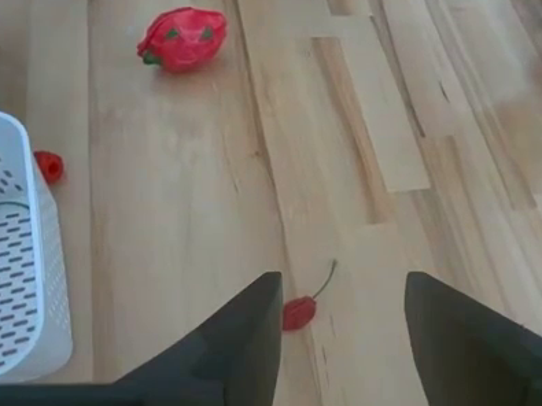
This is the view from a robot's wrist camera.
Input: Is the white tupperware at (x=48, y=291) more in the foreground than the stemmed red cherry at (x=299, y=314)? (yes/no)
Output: yes
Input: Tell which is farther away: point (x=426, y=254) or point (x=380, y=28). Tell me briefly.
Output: Point (x=380, y=28), I'd say.
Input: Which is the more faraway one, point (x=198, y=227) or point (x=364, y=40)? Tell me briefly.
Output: Point (x=364, y=40) is the more distant one.
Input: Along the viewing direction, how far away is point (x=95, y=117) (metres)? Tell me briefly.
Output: About 0.372 m.
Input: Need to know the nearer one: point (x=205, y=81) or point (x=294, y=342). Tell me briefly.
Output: Point (x=294, y=342).
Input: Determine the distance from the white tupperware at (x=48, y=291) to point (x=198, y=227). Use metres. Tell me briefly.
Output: That's roughly 0.115 m.
